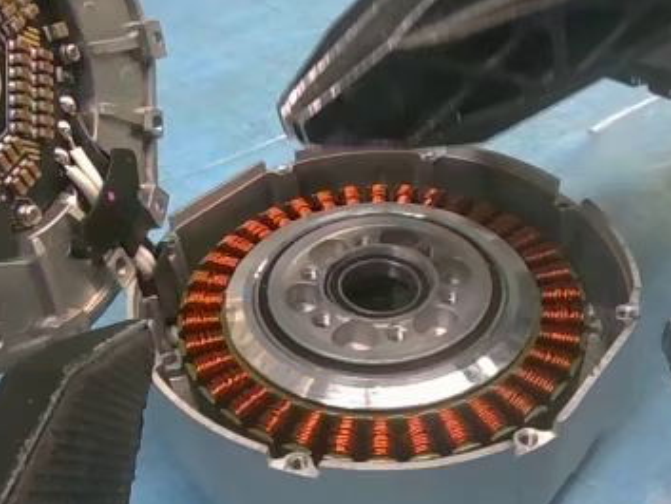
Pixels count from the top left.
What's the camera's distance to the empty motor housing at (386, 339)?
Options: 207 mm | 137 mm
137 mm
Which of the point at (495, 438) and the point at (156, 259) is the camera farther from?
Options: the point at (156, 259) | the point at (495, 438)
the point at (156, 259)
Next: the point at (441, 181) or the point at (607, 221), which is closer to the camera?
Options: the point at (607, 221) | the point at (441, 181)
the point at (607, 221)
Checking: how far is the point at (204, 25) from my camera right now?
Options: 97 mm | 345 mm | 183 mm | 52 mm
345 mm
which is deeper the point at (44, 189) or the point at (204, 227)
Options: the point at (44, 189) | the point at (204, 227)
the point at (204, 227)
Kindly provide the distance between the empty motor housing at (386, 339) and the point at (204, 25).
Options: 161 mm | 103 mm | 388 mm | 250 mm
250 mm
what is distance between the point at (441, 181) and the point at (44, 189)
Options: 87 mm | 141 mm
87 mm
